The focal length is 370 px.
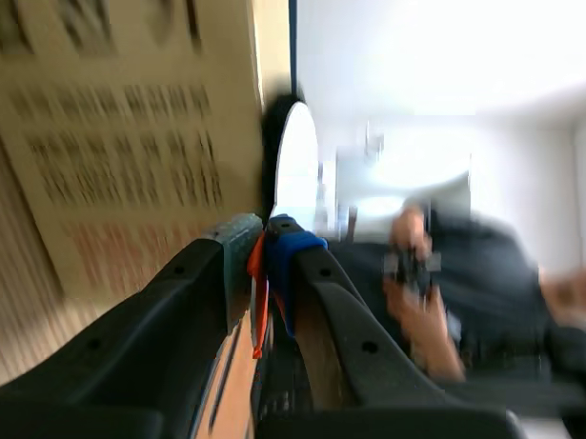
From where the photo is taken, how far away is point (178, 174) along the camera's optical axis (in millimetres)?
138

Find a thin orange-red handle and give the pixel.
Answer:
[258,297]

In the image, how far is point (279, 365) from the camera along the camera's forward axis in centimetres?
74.4

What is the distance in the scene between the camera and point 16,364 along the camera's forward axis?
0.15m

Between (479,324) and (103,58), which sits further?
(479,324)

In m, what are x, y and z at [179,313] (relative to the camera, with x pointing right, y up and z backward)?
(-0.022, -0.019, -0.073)

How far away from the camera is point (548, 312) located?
86.3 cm

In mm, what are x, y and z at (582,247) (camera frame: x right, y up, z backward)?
(1775, -170, -2229)

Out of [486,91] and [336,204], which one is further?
[336,204]

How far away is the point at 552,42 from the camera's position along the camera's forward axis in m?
1.63

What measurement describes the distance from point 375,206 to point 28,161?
2763mm

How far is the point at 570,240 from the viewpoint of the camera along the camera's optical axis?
2271mm

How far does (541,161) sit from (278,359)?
2386mm

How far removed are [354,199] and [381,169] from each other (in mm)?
296

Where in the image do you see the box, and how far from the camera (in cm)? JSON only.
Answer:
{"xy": [122, 136], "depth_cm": 13.3}

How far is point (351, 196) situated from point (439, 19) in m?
1.44

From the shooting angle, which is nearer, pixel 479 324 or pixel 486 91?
pixel 479 324

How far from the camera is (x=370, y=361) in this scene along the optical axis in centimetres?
6.0

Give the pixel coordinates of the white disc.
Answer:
(293,169)

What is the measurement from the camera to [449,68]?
1.89 metres
